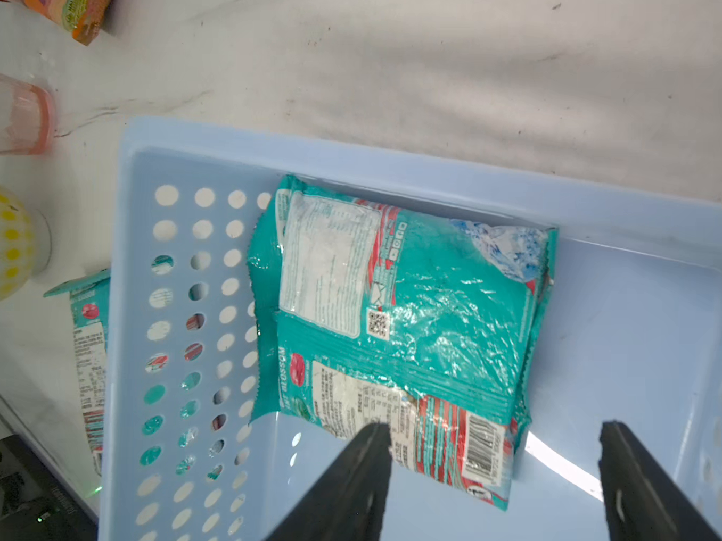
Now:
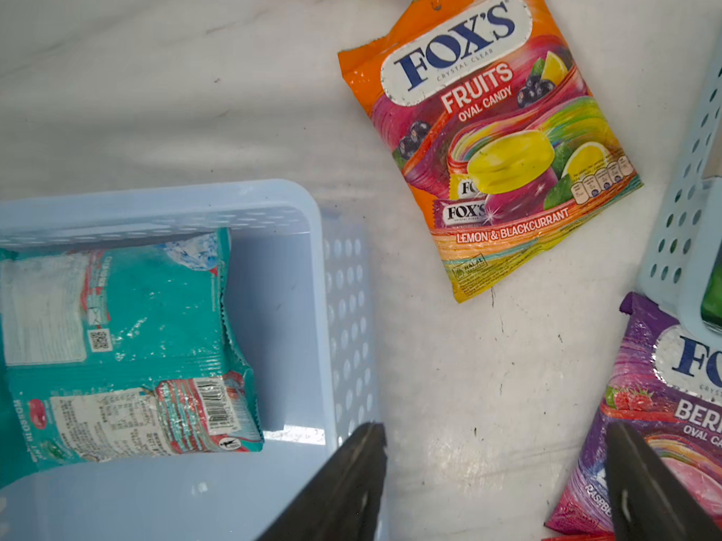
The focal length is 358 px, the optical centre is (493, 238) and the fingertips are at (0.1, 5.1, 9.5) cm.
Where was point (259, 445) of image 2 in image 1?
[506, 503]
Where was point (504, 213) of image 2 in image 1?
out of view
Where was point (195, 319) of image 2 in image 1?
[493, 343]
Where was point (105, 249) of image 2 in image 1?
[397, 208]
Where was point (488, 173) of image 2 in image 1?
out of view
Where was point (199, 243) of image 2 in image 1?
[514, 238]
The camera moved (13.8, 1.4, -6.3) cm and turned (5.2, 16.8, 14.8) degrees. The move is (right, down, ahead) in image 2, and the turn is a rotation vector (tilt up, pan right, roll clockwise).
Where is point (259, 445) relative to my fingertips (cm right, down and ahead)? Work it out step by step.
Match in image 1: (506, 503)
Lens distortion: small
Corrected for the turn = (506, 503) rotated by (-5.2, -16.8, -14.8) degrees = (476, 559)
Parallax in x = 476 - 259 = 217 px
Pixels from centre = 476 - 493 = -17 px
Depth = (focal length * move right - pixels from centre * move ahead) / parallax = (358 * 13.8 - (-17) * (-6.3)) / 217 = (4940.4 - 107.1) / 217 = 4833.3 / 217 = 22.3 cm
Right of the camera: about -14.6 cm
Down from the camera: about 12.1 cm
Offset = (right, down, depth) - fingertips = (-14.6, 12.1, 22.3) - (0.1, 5.1, 9.5) = (-14.7, 7.0, 12.8) cm
Would closing now pinch that exact spot? no
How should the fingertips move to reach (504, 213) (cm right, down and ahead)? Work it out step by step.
Match in image 1: out of view, so can't triangulate
Estimated depth: about 21.5 cm
Right of the camera = (x - centre x) * depth / focal length = (504 - 493) * 21.5 / 358 = 0.7 cm
Down from the camera = (y - centre y) * depth / focal length = (213 - 238) * 21.5 / 358 = -1.5 cm
Offset = (right, down, depth) - fingertips = (0.7, -1.5, 21.5) - (0.1, 5.1, 9.5) = (0.6, -6.6, 12.0) cm
Would closing now pinch that exact spot? no
